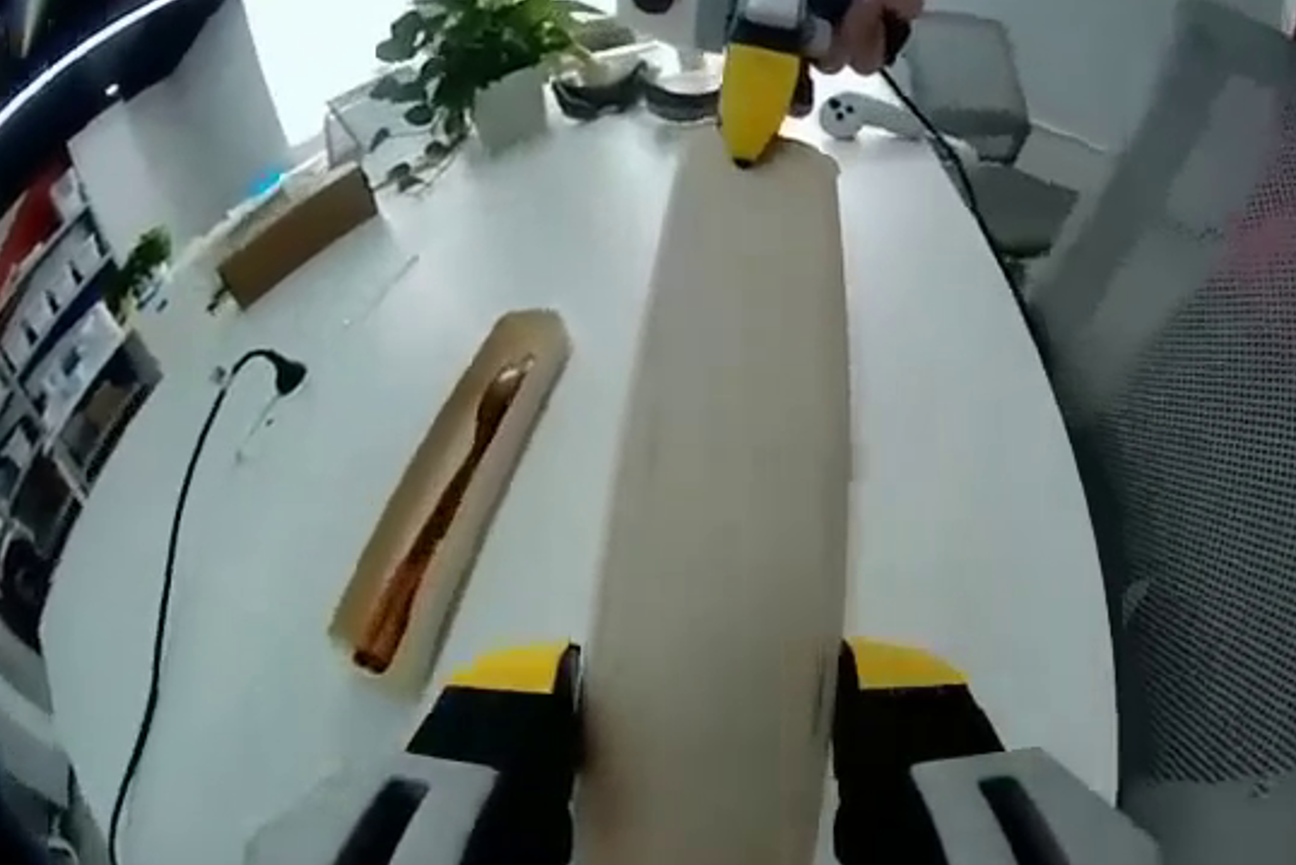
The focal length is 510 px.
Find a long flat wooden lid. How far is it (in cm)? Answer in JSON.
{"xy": [723, 526], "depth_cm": 10.2}
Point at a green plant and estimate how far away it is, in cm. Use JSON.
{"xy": [482, 39], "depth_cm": 61.5}
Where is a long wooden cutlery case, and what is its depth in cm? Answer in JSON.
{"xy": [449, 497], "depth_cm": 23.6}
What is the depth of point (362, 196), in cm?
62.1
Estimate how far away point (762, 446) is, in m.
0.11
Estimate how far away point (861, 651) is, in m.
0.10
